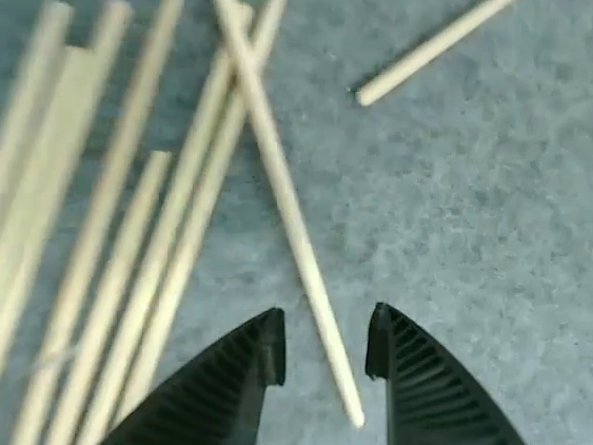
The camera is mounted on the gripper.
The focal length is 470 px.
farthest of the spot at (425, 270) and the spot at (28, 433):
The spot at (425, 270).
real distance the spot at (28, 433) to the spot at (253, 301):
7.1 centimeters.
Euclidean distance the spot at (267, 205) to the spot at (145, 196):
3.7 centimeters.
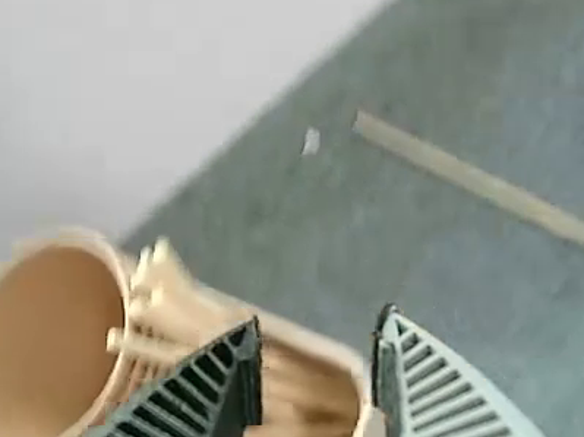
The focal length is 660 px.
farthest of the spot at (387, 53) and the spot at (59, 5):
The spot at (387, 53).
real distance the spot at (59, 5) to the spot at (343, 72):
19.4 centimeters.
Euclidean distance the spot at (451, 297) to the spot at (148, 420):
28.3 centimeters.
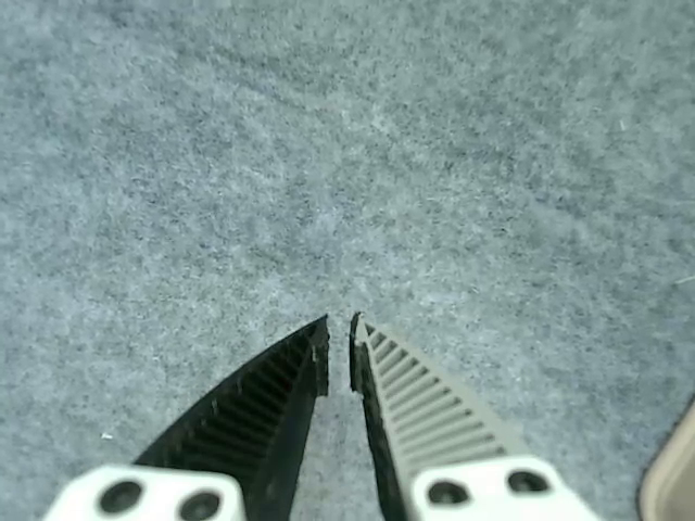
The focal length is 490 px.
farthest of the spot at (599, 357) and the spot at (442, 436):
The spot at (599, 357).
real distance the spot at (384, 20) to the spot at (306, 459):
12.7 centimeters.
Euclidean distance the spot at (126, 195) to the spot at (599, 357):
14.4 centimeters.
